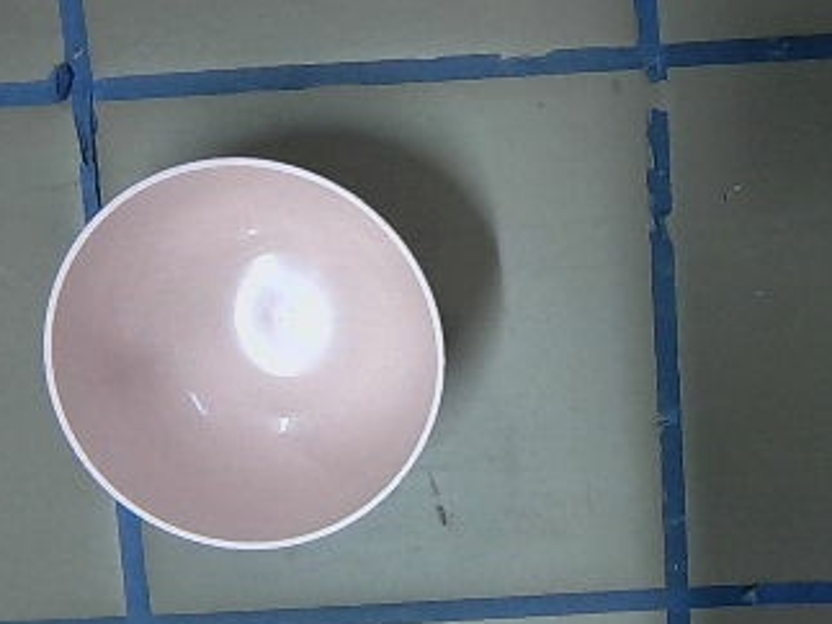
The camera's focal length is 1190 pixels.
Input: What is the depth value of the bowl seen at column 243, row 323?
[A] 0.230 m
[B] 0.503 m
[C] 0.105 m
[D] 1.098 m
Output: B
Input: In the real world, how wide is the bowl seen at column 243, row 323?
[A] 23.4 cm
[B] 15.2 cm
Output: B
